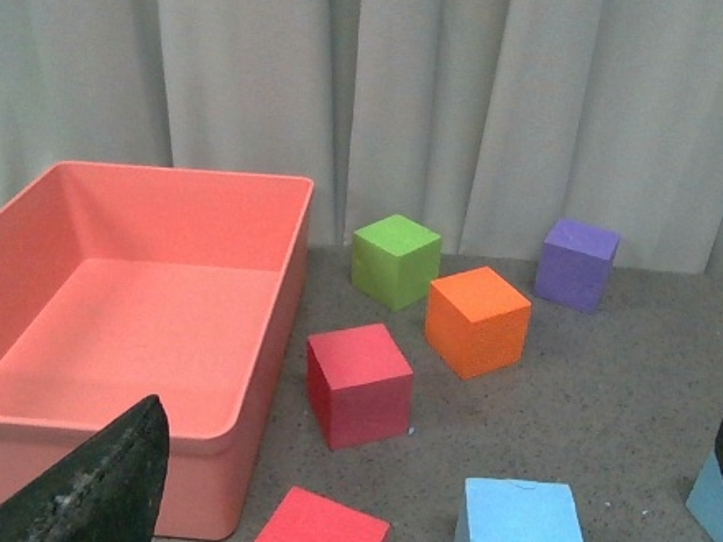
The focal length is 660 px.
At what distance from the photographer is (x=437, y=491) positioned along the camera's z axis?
433mm

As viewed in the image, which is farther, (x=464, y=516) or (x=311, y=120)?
(x=311, y=120)

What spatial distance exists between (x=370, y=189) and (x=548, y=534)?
0.415 meters

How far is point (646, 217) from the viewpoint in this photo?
0.674 meters

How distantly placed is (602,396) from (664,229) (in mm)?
244

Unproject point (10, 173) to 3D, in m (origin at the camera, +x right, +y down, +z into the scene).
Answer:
(-0.385, -0.107, 0.731)

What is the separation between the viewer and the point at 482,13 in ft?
1.987

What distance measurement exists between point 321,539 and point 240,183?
0.371 metres

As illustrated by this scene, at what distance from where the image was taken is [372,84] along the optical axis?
617 mm

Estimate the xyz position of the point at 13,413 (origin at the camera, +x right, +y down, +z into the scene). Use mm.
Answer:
(-255, 104, 479)

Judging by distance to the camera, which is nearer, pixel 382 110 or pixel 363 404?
pixel 363 404

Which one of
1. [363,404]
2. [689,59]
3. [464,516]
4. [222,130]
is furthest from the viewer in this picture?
[222,130]

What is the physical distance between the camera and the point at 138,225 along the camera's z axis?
646mm

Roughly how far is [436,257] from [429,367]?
120 millimetres

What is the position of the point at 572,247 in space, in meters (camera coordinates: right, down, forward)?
(0.196, -0.022, 0.605)

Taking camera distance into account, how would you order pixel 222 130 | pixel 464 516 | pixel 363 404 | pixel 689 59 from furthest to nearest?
pixel 222 130, pixel 689 59, pixel 363 404, pixel 464 516

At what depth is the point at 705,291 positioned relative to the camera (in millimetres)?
670

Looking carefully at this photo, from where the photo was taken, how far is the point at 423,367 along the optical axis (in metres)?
0.546

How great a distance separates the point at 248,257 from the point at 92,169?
0.164 meters

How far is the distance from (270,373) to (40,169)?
0.432 meters

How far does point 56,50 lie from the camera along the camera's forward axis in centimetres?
62.3

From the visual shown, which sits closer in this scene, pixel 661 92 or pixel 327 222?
pixel 661 92

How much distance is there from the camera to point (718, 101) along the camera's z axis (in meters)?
0.600
